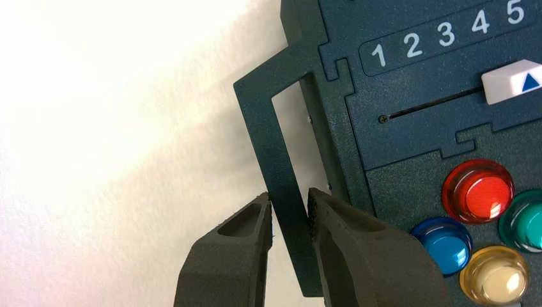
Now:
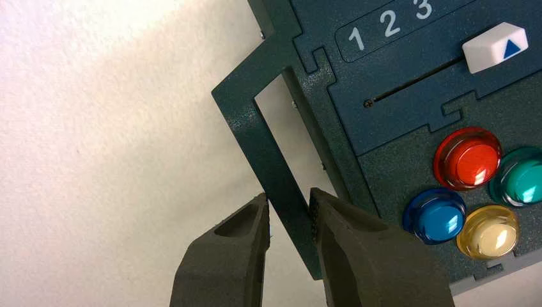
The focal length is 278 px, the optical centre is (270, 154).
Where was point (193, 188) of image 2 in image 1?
out of view
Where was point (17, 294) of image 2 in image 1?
out of view
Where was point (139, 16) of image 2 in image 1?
[217, 196]
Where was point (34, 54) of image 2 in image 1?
[126, 224]
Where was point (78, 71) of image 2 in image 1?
[161, 237]
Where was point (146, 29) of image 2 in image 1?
[222, 205]
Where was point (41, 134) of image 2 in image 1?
[122, 286]
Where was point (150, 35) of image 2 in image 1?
[225, 210]
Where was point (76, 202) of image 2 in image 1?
out of view
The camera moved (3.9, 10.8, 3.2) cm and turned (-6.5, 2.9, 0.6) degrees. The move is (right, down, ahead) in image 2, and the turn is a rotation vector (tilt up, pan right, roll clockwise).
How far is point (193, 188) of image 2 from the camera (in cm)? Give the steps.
In image 1: out of view, so can't triangulate
Depth by eye ≈ 23.8 cm
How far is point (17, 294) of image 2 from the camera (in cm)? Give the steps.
In image 1: out of view, so can't triangulate
Depth by eye ≈ 26.4 cm
